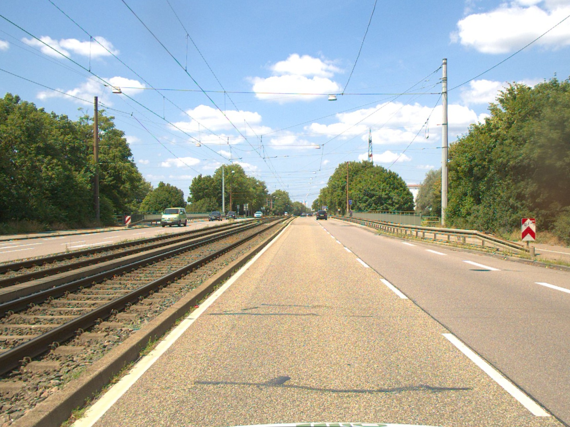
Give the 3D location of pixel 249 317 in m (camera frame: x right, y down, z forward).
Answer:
(-0.50, 1.39, 8.09)

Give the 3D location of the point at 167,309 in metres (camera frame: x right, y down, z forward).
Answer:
(-1.59, 1.24, 7.89)

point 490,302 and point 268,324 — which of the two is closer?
point 268,324

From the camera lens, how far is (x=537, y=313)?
863 cm

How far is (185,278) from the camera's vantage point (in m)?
12.4

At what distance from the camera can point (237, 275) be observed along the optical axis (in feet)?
43.5

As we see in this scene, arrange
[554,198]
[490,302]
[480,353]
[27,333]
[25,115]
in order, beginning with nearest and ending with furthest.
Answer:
[480,353] → [27,333] → [490,302] → [554,198] → [25,115]

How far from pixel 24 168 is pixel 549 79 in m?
40.8

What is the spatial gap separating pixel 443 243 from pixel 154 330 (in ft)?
72.8

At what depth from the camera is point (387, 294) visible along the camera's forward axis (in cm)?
1046

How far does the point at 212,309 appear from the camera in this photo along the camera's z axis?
8652mm

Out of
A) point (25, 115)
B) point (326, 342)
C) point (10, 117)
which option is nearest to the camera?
point (326, 342)

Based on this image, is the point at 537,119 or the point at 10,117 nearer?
the point at 537,119

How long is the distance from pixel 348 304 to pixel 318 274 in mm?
4534

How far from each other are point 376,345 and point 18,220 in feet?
136

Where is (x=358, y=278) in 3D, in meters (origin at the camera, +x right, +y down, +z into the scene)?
(1.66, 1.40, 12.88)

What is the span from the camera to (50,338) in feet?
21.0

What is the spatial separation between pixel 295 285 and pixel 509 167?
22.3 metres

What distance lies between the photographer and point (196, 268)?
47.9 ft

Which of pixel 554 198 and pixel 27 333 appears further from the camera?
pixel 554 198

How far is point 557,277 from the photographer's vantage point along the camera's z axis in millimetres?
13834

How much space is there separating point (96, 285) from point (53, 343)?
5.51 metres

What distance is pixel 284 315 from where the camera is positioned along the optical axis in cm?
837
